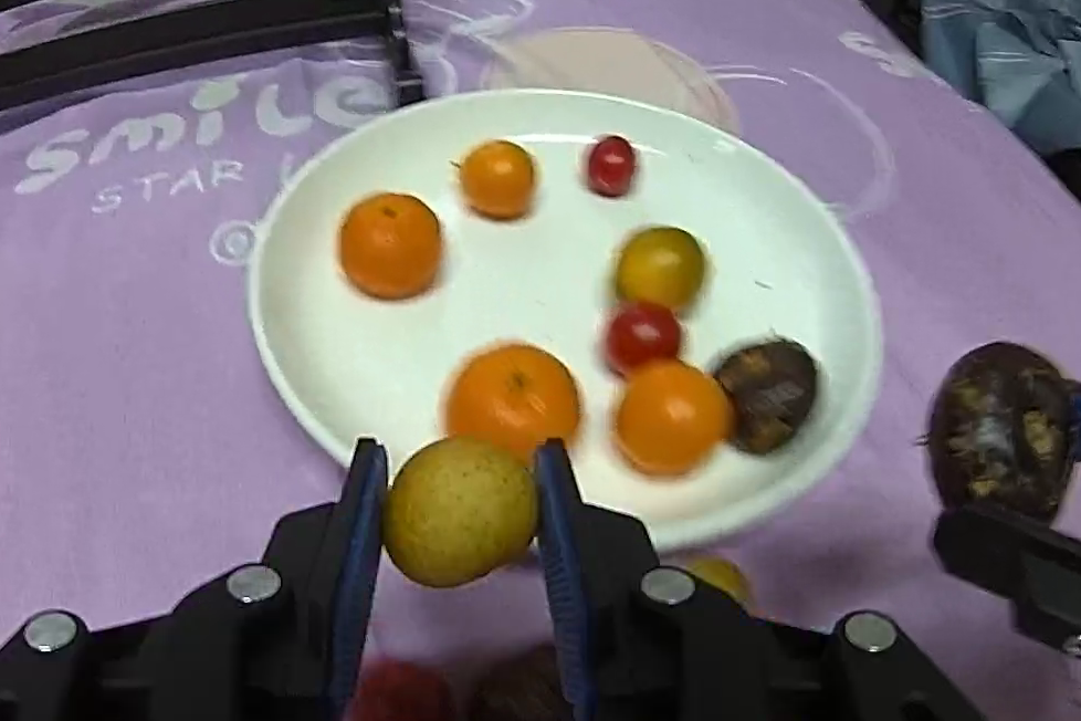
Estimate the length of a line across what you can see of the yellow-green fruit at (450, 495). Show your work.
Actual span: about 2.4 cm
Endpoints: (426, 446), (490, 573)
Span in the image = sqrt((490 - 426)^2 + (573 - 446)^2) = 142 px
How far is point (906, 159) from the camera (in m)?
0.355
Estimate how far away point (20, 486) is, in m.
0.214
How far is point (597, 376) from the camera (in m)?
0.256
